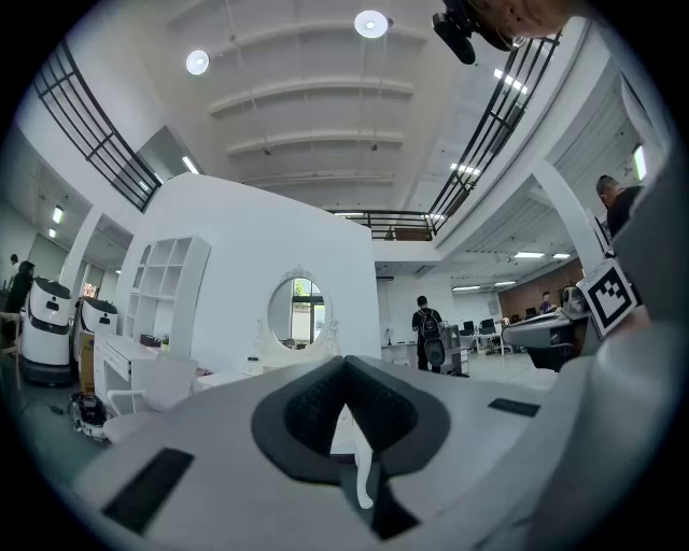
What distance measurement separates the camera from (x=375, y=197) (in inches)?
227.79

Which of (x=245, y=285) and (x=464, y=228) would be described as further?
(x=464, y=228)

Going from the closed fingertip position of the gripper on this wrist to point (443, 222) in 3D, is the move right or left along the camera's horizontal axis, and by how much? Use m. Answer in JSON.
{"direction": "right", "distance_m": 2.234}

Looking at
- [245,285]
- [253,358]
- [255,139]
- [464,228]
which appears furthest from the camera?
[255,139]

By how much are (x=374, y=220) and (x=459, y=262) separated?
2.27 metres

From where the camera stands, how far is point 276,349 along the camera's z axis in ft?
3.56

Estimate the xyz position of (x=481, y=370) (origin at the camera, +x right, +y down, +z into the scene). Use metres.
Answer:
(3.400, 2.430, 2.878)

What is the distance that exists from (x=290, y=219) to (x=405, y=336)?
3650 mm

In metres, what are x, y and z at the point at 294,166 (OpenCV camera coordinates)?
(-1.548, -3.396, 4.576)

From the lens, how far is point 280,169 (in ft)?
15.10

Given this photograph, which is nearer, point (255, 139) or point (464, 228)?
point (464, 228)

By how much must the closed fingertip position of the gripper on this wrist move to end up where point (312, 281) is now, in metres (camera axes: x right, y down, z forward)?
(-0.244, 0.023, 1.155)

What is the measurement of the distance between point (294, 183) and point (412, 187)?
151.64 inches

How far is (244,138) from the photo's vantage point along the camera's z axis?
139.05 inches

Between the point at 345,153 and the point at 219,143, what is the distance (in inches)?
152.23

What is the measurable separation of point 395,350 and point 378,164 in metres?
5.43

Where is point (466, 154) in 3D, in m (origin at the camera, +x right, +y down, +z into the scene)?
(2.346, -2.225, 2.224)

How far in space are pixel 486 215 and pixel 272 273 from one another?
2834 mm

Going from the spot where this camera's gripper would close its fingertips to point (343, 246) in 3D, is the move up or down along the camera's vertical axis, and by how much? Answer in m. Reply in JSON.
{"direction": "up", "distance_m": 0.278}

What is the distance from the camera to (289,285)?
133.2 cm

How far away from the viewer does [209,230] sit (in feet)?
4.98

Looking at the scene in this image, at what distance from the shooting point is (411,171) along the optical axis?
4.20 metres

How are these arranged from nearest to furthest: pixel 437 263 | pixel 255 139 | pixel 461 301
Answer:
pixel 437 263, pixel 255 139, pixel 461 301

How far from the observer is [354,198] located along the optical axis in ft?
19.21

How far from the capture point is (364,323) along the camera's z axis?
121.8cm

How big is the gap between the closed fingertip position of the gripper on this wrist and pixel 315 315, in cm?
118.2

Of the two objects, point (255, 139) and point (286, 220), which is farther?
point (255, 139)
